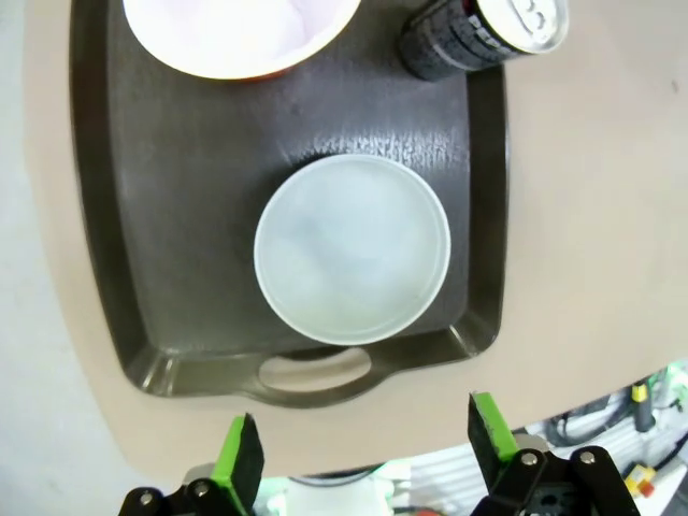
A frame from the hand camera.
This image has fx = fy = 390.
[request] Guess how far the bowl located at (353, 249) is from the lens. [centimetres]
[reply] 28.1 centimetres, roughly.
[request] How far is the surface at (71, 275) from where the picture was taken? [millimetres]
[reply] That's 243 millimetres.
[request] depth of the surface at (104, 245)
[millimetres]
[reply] The camera is 237 millimetres from the surface at (104, 245).
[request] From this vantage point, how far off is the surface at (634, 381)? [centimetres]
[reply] The surface at (634, 381) sits about 38.2 centimetres away.
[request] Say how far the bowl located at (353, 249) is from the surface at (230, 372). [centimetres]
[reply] Around 13.7 centimetres, point to point.
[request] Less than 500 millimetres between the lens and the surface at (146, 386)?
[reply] Yes.
